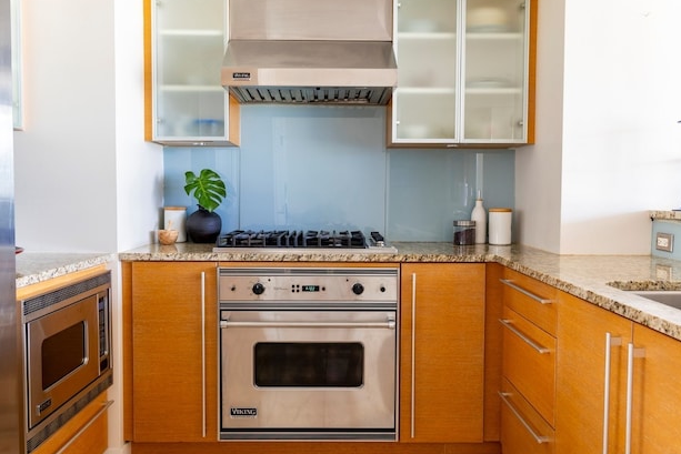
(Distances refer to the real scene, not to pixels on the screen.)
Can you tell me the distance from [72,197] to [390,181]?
5.05 feet

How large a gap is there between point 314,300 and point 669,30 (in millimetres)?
1859

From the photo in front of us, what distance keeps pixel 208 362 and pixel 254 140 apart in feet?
3.97

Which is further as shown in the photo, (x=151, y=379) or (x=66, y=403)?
(x=151, y=379)

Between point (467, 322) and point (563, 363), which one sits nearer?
point (563, 363)

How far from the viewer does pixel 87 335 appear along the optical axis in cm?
202

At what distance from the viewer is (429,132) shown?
8.59ft

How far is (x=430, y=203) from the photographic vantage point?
293 cm

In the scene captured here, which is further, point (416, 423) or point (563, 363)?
point (416, 423)

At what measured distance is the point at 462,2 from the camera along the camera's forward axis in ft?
8.50

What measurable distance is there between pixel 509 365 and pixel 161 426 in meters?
1.49

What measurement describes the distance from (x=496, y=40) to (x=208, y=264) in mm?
1706

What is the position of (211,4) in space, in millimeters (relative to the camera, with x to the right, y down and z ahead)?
(-619, -1067, 2609)

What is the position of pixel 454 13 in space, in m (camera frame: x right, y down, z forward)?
(0.55, -1.03, 2.60)

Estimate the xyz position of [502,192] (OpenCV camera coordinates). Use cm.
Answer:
(88, -19, 293)

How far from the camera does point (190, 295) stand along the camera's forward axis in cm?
230

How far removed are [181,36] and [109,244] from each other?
106 centimetres

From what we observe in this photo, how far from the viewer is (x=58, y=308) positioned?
5.92ft

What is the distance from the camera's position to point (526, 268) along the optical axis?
194 centimetres

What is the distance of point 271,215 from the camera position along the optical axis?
2930 millimetres

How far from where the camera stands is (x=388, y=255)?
2.28 meters
